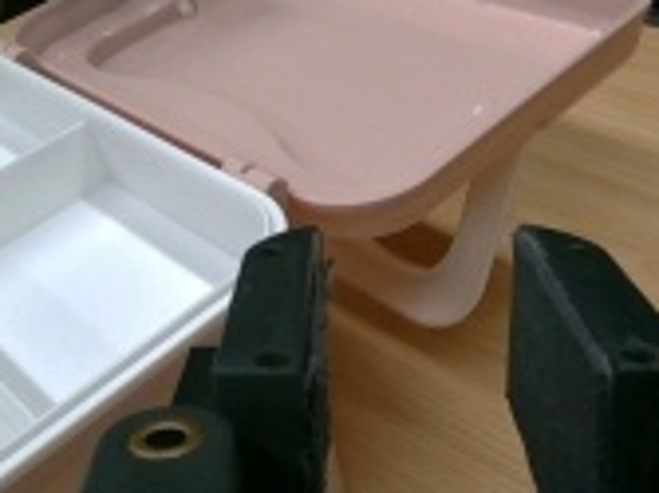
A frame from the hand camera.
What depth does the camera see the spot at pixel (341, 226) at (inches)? 9.7 in.
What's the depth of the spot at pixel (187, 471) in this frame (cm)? Approximately 6.4 cm.
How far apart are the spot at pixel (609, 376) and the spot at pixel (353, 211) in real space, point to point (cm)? 17.5 cm or so.
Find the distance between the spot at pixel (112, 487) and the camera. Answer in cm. About 6.3 cm from the camera.
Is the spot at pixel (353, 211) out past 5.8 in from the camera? yes
